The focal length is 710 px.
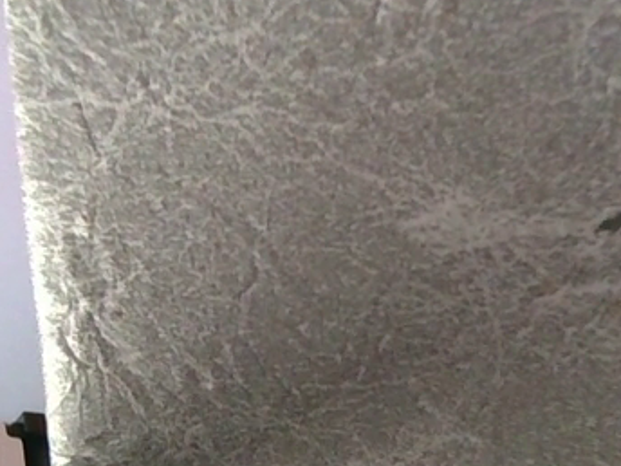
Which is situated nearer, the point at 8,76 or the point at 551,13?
the point at 551,13

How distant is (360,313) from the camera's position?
0.072 meters

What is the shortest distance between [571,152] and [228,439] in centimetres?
4.6

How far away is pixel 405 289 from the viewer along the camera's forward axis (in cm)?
7.1

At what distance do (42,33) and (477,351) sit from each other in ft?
0.170

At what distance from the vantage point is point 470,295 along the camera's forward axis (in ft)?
0.232

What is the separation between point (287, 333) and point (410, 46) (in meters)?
0.031

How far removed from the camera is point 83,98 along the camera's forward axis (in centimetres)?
6.7

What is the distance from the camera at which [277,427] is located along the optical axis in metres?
0.076

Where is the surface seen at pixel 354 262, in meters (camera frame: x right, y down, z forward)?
(0.004, 0.003, 0.071)

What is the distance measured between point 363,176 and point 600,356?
3.1cm

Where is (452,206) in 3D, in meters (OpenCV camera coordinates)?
(0.014, -0.002, 0.069)

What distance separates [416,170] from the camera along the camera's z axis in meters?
0.068

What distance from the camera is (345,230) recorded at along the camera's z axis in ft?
0.229

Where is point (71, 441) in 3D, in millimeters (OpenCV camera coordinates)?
(-27, 23, 77)

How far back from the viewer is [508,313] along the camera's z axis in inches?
2.80

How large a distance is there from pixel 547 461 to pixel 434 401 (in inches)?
0.57

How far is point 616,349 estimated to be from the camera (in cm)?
7.1

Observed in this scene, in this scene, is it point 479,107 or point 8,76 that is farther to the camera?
point 8,76

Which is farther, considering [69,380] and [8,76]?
[8,76]

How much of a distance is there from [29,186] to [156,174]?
1.3 centimetres
